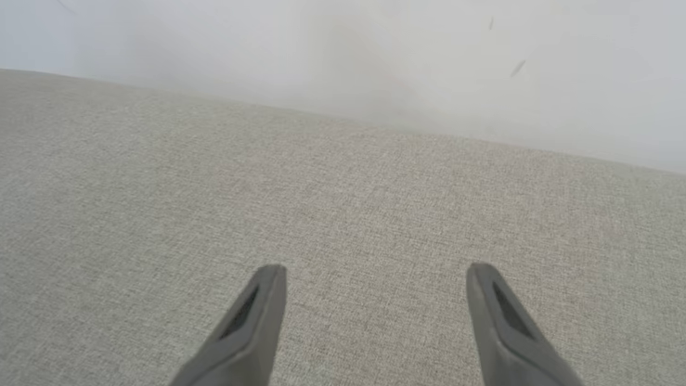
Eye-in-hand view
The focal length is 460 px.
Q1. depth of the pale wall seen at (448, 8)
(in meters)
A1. 0.419

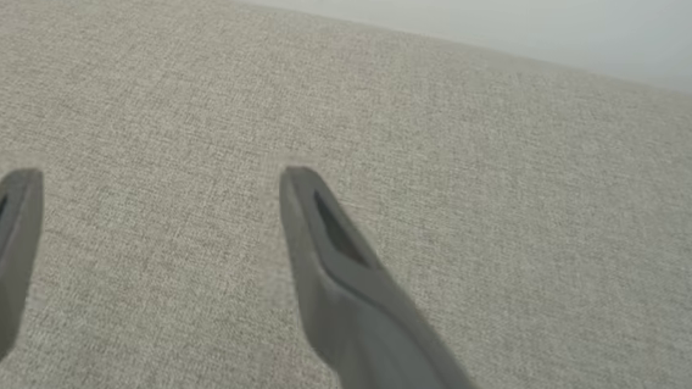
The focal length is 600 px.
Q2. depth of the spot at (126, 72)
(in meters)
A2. 0.242

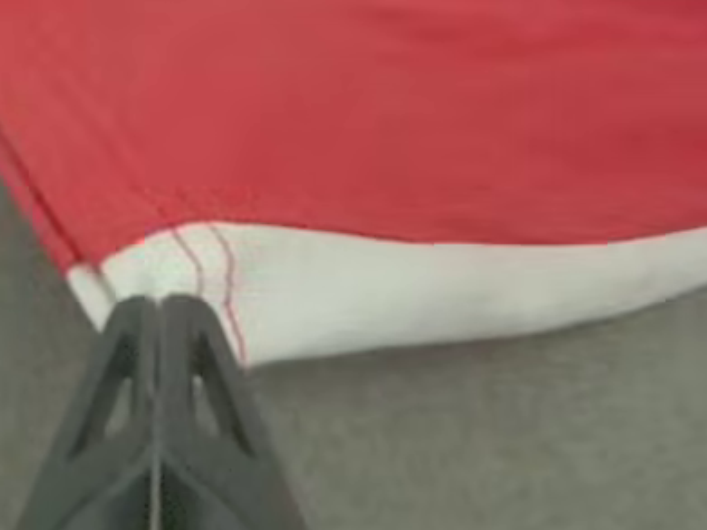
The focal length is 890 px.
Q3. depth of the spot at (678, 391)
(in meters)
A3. 0.186

